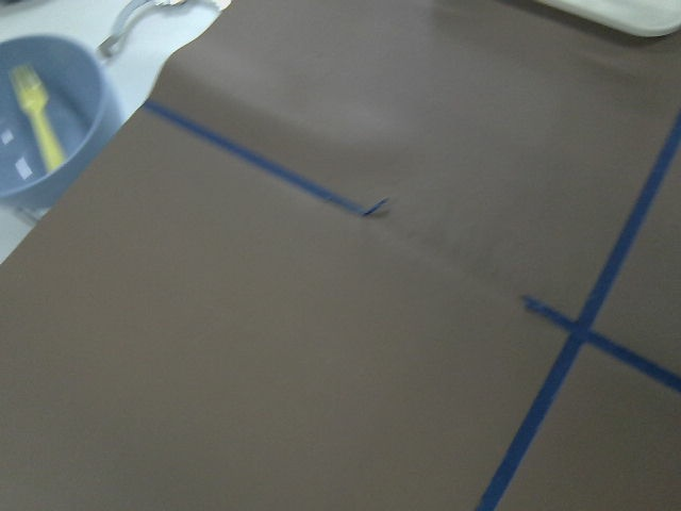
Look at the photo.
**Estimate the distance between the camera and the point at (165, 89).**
0.451 metres.

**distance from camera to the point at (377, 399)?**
0.350 metres.

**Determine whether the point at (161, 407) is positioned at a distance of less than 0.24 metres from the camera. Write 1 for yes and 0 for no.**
0

